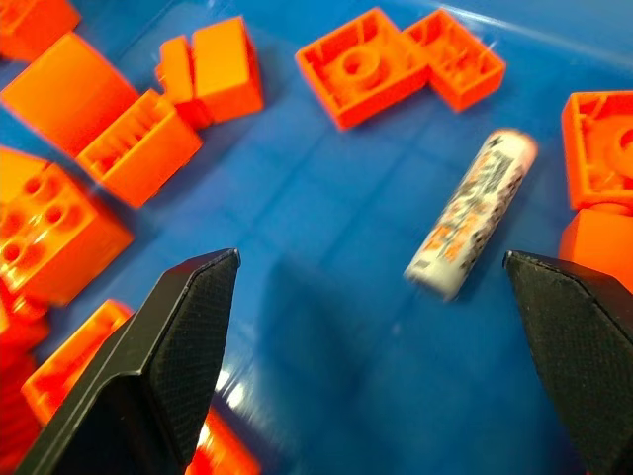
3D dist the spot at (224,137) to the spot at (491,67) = 9 centimeters
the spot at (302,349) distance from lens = 11 centimeters
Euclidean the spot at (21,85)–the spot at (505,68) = 16 centimeters
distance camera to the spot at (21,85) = 12 centimeters
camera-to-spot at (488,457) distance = 9 centimeters
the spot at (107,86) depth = 13 centimeters
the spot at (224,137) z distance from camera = 14 centimeters
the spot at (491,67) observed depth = 12 centimeters
